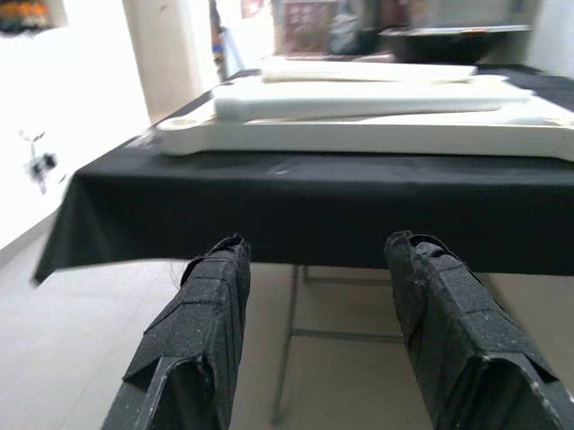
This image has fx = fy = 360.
Input: depth of the point at <143, 146>
Output: 49.3 centimetres.
Input: Distance of the point at <336, 196> from the lens?
Output: 37.3 centimetres.
Input: Tell me how far into the scene the point at <286, 51> sits, measured from the camera.
Output: 148.1 centimetres.
Input: What distance separates the point at <455, 394> from the camera?
Output: 6.5 centimetres.
Input: From the camera's point of view, which is nearer: the point at <302, 193> or the point at <221, 108>?
Output: The point at <302, 193>.
Input: Q: distance between the point at <286, 51> and the point at <455, 394>?
Output: 157.6 centimetres.
